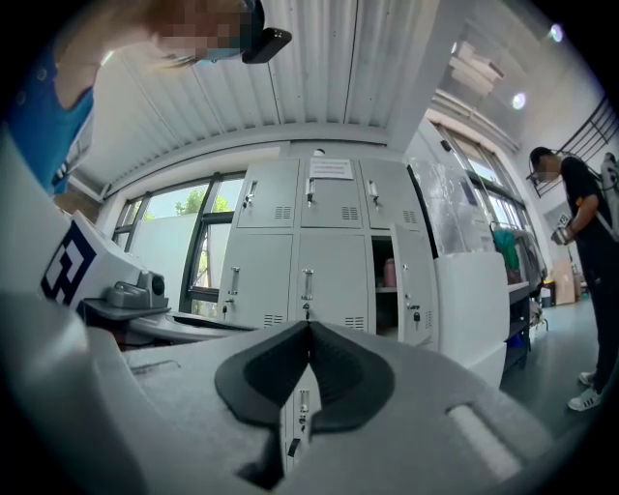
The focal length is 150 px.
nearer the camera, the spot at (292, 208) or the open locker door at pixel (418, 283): open locker door at pixel (418, 283)
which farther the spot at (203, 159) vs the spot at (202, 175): spot at (202, 175)
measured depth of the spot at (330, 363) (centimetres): 7.8
